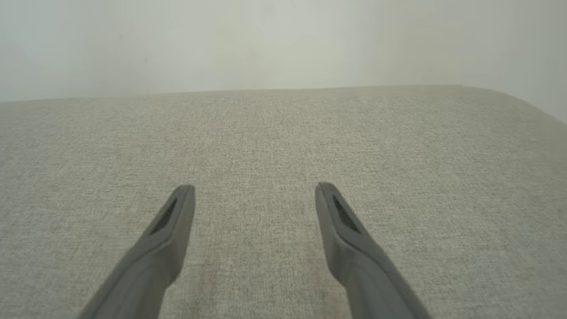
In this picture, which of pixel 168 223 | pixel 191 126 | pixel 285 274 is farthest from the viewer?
pixel 191 126

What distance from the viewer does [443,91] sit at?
35.7 centimetres

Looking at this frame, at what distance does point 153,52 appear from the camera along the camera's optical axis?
1.587 feet

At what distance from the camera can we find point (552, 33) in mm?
498

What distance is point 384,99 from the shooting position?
311mm

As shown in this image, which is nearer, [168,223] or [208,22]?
[168,223]

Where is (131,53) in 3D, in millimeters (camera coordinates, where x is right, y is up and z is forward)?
(-245, 169, 482)

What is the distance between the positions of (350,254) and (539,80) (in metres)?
0.640

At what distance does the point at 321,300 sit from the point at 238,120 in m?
0.173

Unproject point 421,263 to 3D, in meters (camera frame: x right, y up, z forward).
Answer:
(0.064, -0.048, 0.138)

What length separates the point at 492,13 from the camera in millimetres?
482

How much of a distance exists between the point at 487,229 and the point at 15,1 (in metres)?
0.639

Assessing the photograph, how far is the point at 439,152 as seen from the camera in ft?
0.729

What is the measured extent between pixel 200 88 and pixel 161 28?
10.5cm

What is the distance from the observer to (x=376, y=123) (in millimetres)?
260

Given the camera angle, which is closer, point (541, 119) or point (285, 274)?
point (285, 274)

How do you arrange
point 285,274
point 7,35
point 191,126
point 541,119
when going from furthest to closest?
point 7,35 → point 541,119 → point 191,126 → point 285,274

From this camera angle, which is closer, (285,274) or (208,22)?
(285,274)

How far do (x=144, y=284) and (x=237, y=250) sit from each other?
0.246 feet

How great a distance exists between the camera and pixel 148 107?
281 millimetres

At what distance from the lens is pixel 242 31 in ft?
1.566

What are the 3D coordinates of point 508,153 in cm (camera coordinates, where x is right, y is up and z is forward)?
(16.4, 0.4, 22.7)

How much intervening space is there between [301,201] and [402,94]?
21.0 cm
